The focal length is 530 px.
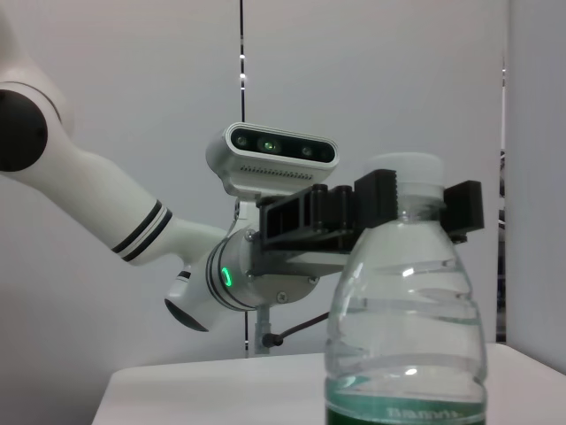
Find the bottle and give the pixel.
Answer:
(406, 302)

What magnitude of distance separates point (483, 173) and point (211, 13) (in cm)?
47.9

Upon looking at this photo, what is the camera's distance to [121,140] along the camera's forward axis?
30.21 inches

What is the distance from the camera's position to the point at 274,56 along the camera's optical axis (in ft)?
2.61

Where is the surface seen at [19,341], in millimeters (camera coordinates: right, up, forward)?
(-374, -177, 752)

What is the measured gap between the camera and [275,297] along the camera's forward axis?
0.35 m

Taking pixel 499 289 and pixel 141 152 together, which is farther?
pixel 499 289

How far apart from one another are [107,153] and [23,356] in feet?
1.00

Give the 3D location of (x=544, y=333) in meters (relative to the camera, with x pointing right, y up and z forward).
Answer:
(0.372, -0.174, 0.788)

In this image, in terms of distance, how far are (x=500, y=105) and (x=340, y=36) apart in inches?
10.77

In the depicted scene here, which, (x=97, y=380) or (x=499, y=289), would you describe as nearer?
(x=97, y=380)

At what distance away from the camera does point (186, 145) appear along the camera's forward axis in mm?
786

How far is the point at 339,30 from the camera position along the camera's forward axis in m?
0.80

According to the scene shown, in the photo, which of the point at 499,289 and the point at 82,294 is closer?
the point at 82,294

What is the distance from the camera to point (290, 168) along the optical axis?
37.3 cm

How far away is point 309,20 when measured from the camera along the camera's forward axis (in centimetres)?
79.6

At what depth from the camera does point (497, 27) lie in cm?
83.3

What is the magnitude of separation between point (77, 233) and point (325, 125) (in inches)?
15.43
